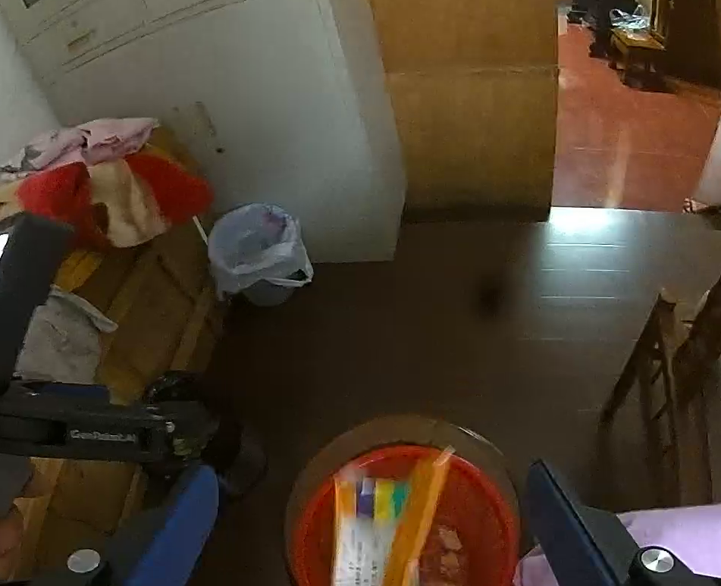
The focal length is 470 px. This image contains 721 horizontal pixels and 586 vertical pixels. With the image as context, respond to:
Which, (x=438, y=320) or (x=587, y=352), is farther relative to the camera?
(x=438, y=320)

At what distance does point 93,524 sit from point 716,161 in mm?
2190

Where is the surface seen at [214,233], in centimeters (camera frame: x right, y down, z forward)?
(-39.8, -16.9, 123.6)

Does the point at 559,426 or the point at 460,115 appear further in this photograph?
the point at 460,115

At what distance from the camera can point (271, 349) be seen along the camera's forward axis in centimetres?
128.8

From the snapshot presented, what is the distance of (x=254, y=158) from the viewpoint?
3.804ft

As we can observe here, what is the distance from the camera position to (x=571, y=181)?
1794mm

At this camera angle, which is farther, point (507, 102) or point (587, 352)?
point (507, 102)

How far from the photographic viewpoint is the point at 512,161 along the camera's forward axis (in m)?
1.469

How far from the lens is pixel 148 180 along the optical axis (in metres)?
0.896

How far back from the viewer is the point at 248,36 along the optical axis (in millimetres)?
886

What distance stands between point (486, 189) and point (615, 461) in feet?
3.348

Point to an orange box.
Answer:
[380,570]

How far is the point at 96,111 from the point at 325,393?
3.222 ft

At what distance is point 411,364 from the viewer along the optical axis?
117.4 cm

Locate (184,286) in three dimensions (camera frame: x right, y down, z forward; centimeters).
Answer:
(-44.8, -2.4, 113.9)

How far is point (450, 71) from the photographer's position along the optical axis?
1.266m

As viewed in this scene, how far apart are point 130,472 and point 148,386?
20.4cm
